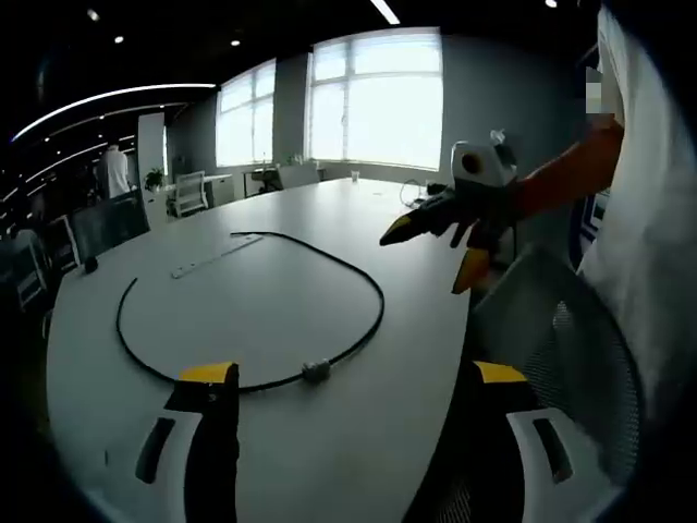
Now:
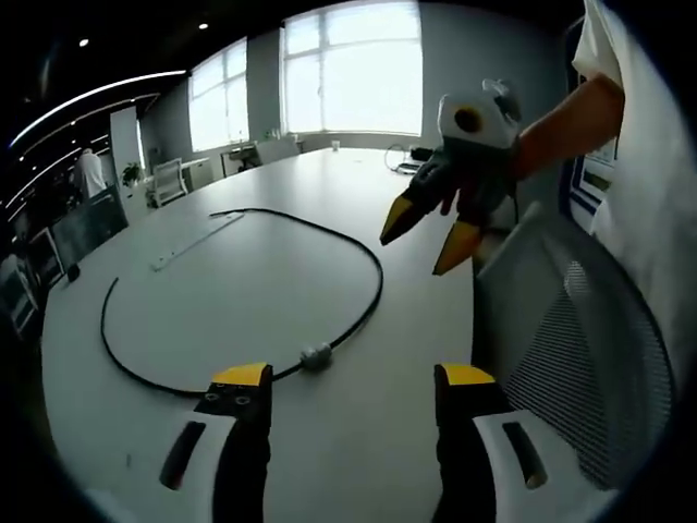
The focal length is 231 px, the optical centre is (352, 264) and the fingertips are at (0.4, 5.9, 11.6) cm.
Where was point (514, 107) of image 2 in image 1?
[510, 153]
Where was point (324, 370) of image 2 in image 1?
[322, 383]
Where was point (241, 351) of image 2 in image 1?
[242, 355]
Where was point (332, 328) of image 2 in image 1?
[333, 347]
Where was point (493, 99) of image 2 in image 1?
[494, 147]
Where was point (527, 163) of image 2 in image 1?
[528, 205]
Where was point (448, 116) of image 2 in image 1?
[457, 159]
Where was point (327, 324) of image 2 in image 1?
[328, 343]
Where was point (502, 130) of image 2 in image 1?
[499, 172]
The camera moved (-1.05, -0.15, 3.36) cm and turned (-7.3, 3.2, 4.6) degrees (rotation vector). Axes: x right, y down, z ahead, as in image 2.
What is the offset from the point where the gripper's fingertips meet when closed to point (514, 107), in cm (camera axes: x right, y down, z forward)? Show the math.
Same point in image 1: (510, 153)
Lens distortion: too large to triangulate
Depth ≈ 12.5 cm
Right of the camera ≈ 13.8 cm
Down from the camera ≈ -13.4 cm
From the fingertips = (right, down, depth) − fingertips = (13.8, -13.4, 12.5) − (0.4, 5.9, 11.6) = (13.4, -19.3, 0.9) cm
If I closed now, would that point be between the fingertips? no
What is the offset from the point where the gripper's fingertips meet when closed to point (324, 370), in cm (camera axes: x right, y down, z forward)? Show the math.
Same point in image 1: (322, 383)
Lens distortion: too large to triangulate
Depth ≈ 22.0 cm
Right of the camera ≈ -2.9 cm
Down from the camera ≈ 11.0 cm
From the fingertips = (right, down, depth) − fingertips = (-2.9, 11.0, 22.0) − (0.4, 5.9, 11.6) = (-3.3, 5.1, 10.4) cm
If I closed now, would that point be between the fingertips? no
